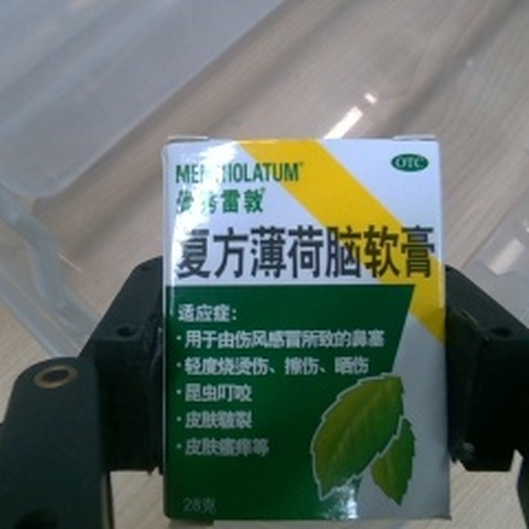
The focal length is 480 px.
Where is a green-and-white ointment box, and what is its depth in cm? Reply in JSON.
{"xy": [307, 417], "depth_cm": 7.8}
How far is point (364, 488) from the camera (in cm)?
7.7
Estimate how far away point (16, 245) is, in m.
0.225
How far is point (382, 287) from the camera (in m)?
0.080
